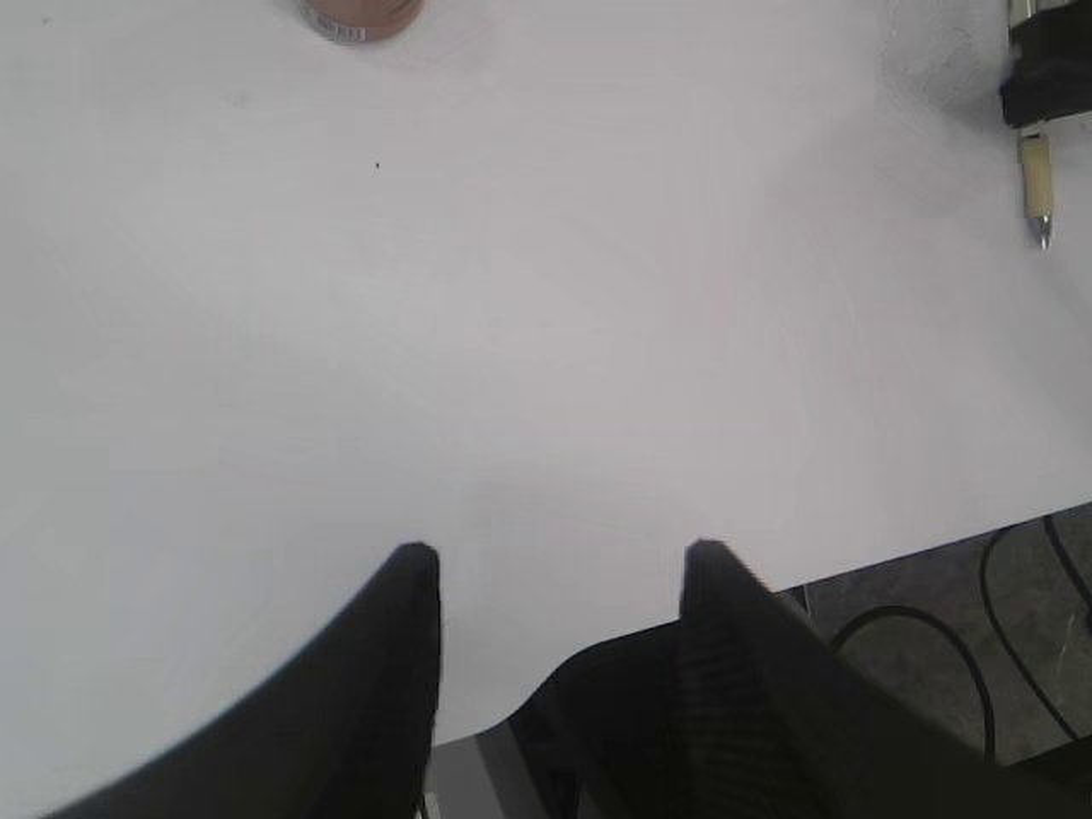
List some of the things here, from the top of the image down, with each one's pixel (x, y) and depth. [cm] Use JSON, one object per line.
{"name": "black object", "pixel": [1051, 77], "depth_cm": 37.0}
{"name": "gold pen", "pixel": [1034, 157], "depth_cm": 41.0}

